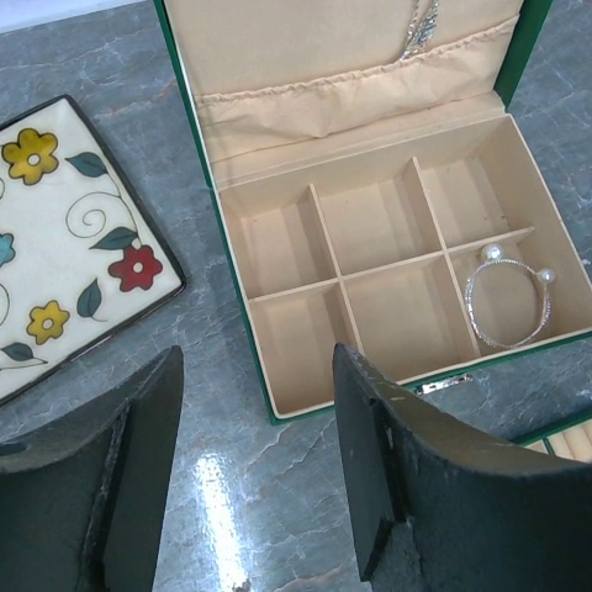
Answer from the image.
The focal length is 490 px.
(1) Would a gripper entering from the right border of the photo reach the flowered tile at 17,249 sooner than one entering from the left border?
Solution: no
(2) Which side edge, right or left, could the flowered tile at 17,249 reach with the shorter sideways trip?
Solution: left
